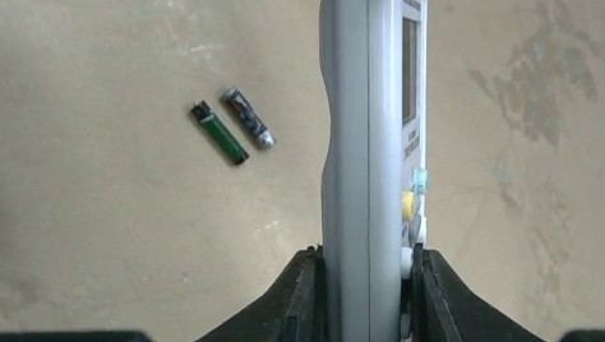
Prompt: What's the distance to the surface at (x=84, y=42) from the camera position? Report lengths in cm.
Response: 31.3 cm

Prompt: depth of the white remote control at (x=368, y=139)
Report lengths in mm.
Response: 116 mm

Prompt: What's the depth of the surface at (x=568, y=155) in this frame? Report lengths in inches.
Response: 18.9 in

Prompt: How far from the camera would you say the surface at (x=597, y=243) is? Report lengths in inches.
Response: 18.9 in

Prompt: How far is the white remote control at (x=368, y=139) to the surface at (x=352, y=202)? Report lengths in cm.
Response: 1.4 cm

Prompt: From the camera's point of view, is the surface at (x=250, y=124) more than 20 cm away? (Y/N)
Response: Y

